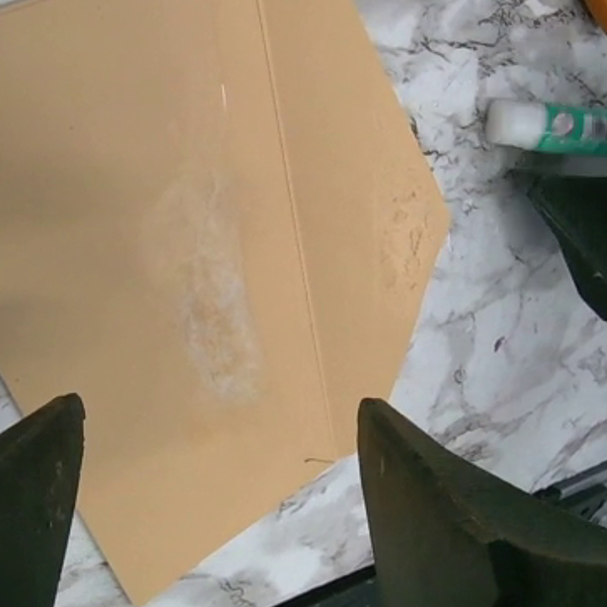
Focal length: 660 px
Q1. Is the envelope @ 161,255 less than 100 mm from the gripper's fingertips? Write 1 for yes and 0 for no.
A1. 1

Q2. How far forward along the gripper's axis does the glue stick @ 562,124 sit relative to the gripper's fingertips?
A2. 0.162 m.

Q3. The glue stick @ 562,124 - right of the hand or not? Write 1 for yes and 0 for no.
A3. 1

